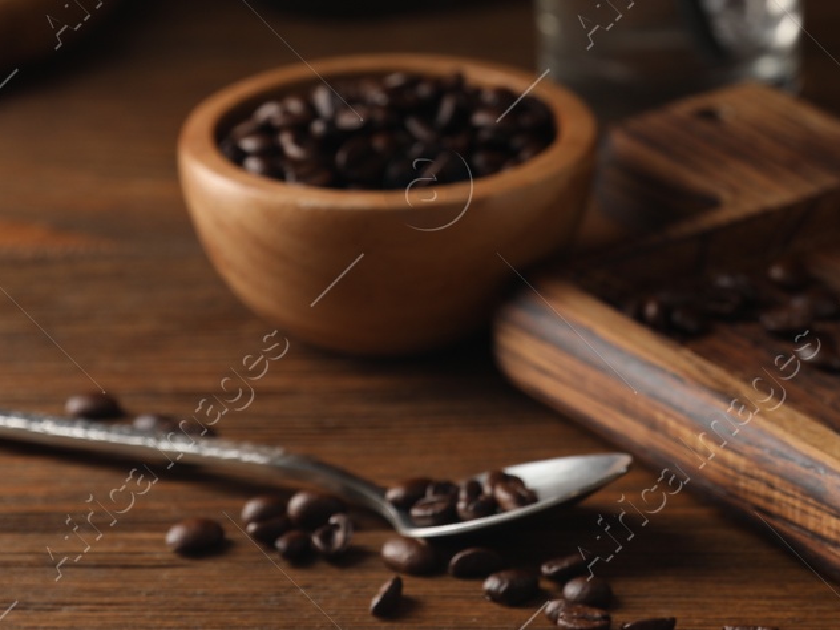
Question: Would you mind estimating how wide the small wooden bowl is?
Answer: about 7.6 cm

